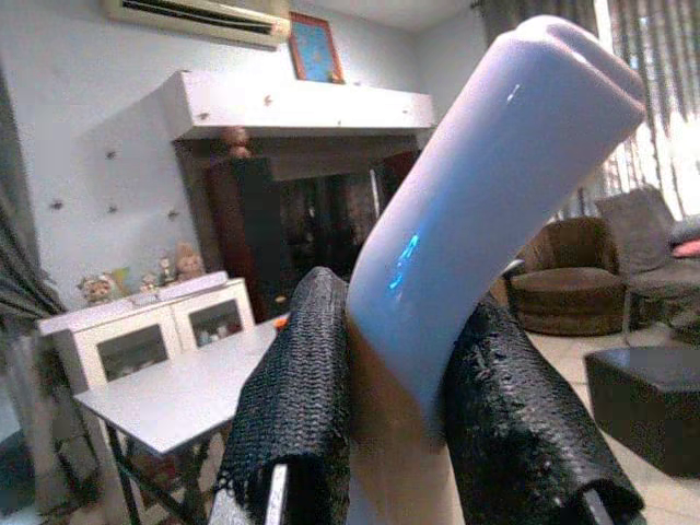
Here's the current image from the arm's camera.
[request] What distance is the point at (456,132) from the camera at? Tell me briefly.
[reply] 7.0 centimeters, roughly.
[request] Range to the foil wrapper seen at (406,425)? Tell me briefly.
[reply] I don't see a foil wrapper.
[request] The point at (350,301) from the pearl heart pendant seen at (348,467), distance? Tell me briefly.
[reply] I can't find the pearl heart pendant in this picture.
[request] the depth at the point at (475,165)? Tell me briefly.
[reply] Its depth is about 6.7 centimeters.
